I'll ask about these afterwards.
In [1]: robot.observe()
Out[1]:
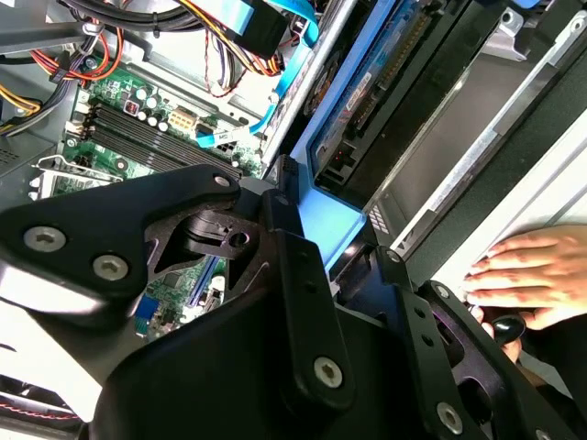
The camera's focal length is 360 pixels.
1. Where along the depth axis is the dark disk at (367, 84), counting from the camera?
The distance from the camera to the dark disk at (367, 84) is 134 millimetres.
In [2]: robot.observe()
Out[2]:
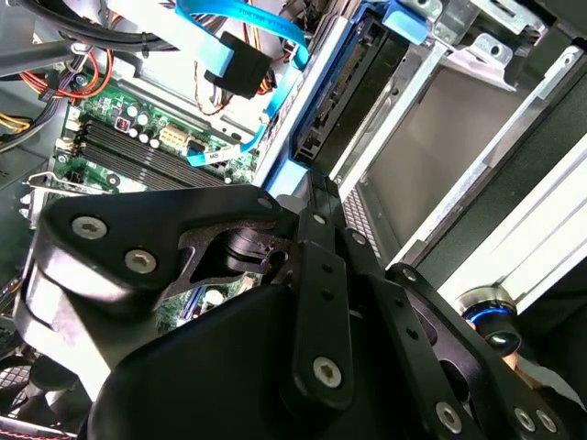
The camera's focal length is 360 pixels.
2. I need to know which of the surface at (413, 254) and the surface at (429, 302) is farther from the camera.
Of the two, the surface at (413, 254) and the surface at (429, 302), the farther is the surface at (413, 254).
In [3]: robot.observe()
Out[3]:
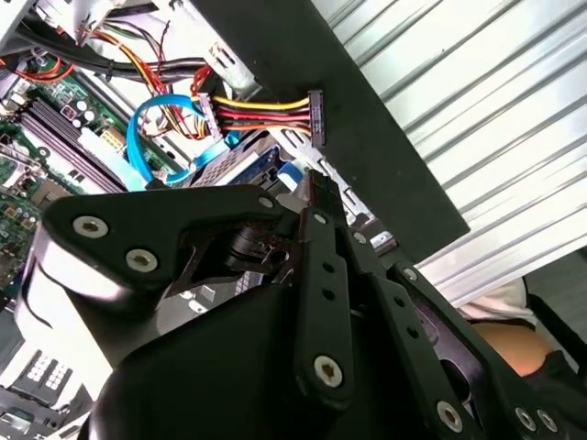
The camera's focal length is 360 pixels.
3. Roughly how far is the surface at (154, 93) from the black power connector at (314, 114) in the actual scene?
The black power connector at (314, 114) lies at a distance from the surface at (154, 93) of about 158 millimetres.
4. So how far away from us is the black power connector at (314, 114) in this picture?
The camera is separated from the black power connector at (314, 114) by 149 millimetres.
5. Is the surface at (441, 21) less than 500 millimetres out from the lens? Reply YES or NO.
YES
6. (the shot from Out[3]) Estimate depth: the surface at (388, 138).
The surface at (388, 138) is at a depth of 171 millimetres.
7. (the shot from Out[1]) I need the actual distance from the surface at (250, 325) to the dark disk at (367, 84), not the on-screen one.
Straight-line distance, the surface at (250, 325) to the dark disk at (367, 84): 100 millimetres.
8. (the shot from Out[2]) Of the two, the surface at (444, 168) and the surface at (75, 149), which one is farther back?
As for the surface at (444, 168) and the surface at (75, 149), the farther away is the surface at (75, 149).
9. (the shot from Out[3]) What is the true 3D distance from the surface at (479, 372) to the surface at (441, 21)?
The straight-line distance between the surface at (479, 372) and the surface at (441, 21) is 299 millimetres.
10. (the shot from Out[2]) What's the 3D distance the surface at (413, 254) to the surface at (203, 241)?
The surface at (413, 254) and the surface at (203, 241) sit about 116 millimetres from each other.
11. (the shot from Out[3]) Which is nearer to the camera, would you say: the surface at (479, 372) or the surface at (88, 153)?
Checking the surface at (479, 372) against the surface at (88, 153), the one with less depth is the surface at (479, 372).
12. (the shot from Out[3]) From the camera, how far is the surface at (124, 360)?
Relative to the camera, the surface at (124, 360) sits at a depth of 60 millimetres.
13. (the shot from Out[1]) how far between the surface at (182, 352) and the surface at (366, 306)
The distance of the surface at (182, 352) from the surface at (366, 306) is about 64 millimetres.
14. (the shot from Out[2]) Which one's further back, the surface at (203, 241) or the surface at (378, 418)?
Seen from the camera, of the surface at (203, 241) and the surface at (378, 418) the further one is the surface at (203, 241).
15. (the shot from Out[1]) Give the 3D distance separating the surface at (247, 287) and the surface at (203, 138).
A string stretched from the surface at (247, 287) to the surface at (203, 138) would measure 190 millimetres.
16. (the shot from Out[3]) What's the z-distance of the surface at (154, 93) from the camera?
In camera coordinates, the surface at (154, 93) has a depth of 256 millimetres.
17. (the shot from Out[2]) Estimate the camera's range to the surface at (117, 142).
The depth of the surface at (117, 142) is 300 millimetres.
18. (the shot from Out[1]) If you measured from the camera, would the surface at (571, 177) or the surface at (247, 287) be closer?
From the camera's viewpoint, the closer of the surface at (571, 177) and the surface at (247, 287) is the surface at (247, 287).
